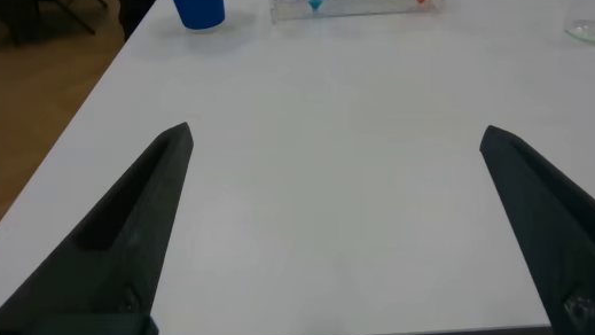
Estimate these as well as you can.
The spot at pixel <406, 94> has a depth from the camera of 0.371 m.
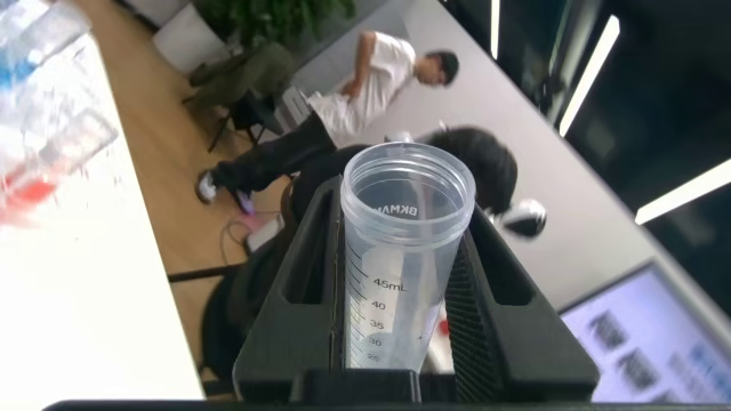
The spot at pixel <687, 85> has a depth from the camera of 3.065 m.
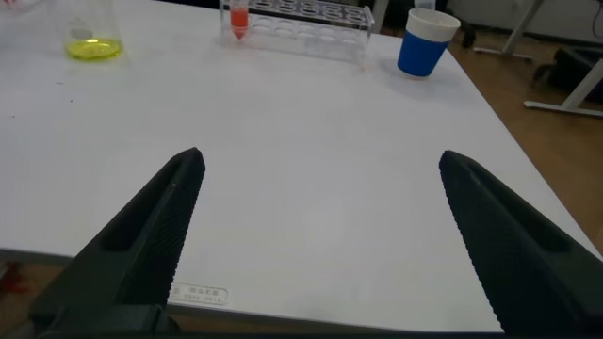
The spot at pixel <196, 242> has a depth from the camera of 0.242 m.
